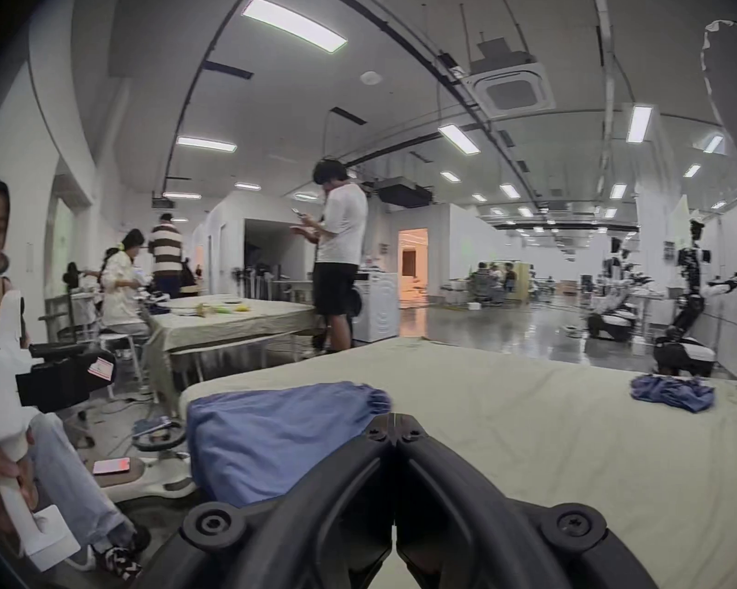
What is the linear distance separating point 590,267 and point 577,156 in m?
3.426

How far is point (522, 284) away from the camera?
655.2 centimetres

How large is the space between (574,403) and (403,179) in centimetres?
718.8

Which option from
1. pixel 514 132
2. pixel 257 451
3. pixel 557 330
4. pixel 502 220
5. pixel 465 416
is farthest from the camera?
pixel 502 220

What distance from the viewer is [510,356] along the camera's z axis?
105.2cm

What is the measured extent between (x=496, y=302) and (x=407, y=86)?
600.9 cm

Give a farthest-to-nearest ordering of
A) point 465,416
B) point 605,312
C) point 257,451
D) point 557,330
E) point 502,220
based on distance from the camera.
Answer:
point 502,220 > point 557,330 > point 605,312 > point 465,416 > point 257,451

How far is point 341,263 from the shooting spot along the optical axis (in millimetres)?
1806

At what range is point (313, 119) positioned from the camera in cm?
625.5

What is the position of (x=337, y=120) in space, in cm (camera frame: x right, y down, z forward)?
(-98.7, -495.0, 644.3)

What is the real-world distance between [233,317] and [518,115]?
301.87 inches

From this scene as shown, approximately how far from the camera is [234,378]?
2.626ft

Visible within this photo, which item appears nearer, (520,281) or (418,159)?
(520,281)

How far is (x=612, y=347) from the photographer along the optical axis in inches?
96.04

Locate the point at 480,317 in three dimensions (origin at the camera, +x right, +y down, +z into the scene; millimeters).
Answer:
(2405, 487, 5268)

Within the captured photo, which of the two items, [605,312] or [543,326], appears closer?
[605,312]

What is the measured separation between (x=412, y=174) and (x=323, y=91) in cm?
407.8

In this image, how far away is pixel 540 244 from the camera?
693.3 centimetres

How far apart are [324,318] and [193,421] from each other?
151.5 centimetres

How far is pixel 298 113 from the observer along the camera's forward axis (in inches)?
229.67

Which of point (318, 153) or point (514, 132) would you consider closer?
point (514, 132)

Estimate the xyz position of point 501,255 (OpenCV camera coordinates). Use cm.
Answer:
(417.0, -128.6, 755.9)

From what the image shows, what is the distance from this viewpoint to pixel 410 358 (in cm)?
108.4
